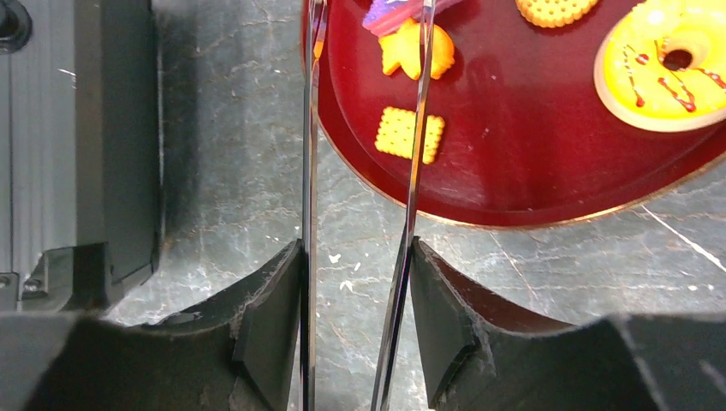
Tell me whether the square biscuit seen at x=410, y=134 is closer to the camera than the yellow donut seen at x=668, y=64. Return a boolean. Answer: False
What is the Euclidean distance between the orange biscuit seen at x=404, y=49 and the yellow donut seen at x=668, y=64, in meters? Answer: Approximately 0.149 meters.
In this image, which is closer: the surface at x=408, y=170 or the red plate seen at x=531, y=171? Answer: The red plate seen at x=531, y=171.
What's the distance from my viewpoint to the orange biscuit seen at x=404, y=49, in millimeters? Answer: Approximately 256 millimeters.
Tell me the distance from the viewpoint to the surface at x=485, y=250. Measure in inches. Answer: Approximately 9.7 inches.
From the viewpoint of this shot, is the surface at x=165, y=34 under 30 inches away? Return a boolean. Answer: True
